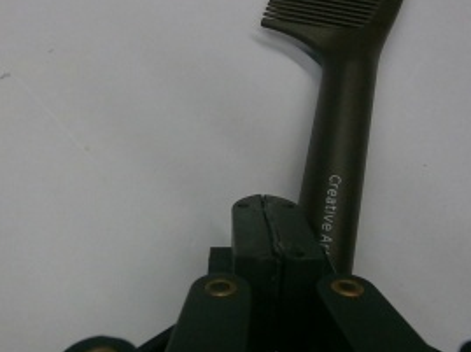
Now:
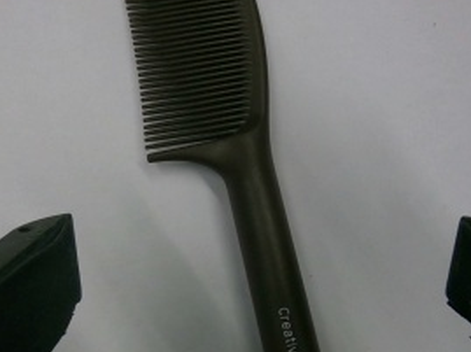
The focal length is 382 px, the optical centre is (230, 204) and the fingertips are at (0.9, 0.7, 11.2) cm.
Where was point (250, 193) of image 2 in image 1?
[347, 75]
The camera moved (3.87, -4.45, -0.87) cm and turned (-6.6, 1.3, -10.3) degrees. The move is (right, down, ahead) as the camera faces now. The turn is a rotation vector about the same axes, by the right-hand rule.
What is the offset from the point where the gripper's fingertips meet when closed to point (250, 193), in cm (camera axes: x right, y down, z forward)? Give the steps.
In image 1: (347, 75)
Lens distortion: small
Without the rotation = (347, 75) rotated by (6.6, -1.3, 10.3) degrees = (368, 49)
Parallax in y = 49 - 193 = -144 px
Pixels from centre = 49 - 204 = -155 px
Depth = (focal length * move down - pixels from centre * move ahead) / parallax = (382 * (-4.45) - (-155) * (-0.87)) / (-144) = (-1699.9 - 134.85) / (-144) = -1834.75 / (-144) = 12.7 cm
Right of the camera = (x - centre x) * depth / focal length = (250 - 230) * 12.7 / 382 = 0.7 cm
Down from the camera = (y - centre y) * depth / focal length = (193 - 204) * 12.7 / 382 = -0.4 cm
Offset = (right, down, depth) - fingertips = (0.7, -0.4, 12.7) - (0.9, 0.7, 11.2) = (-0.2, -1.1, 1.5) cm
Between the fingers? no
